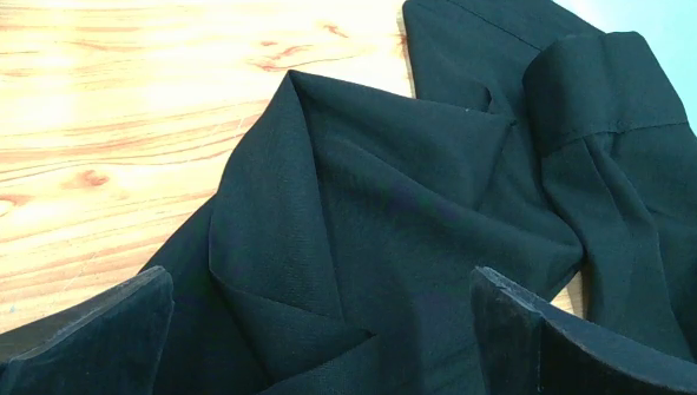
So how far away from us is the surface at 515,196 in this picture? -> 23.4 cm
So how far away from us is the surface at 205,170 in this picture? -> 21.7 cm
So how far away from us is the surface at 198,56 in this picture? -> 24.4 cm
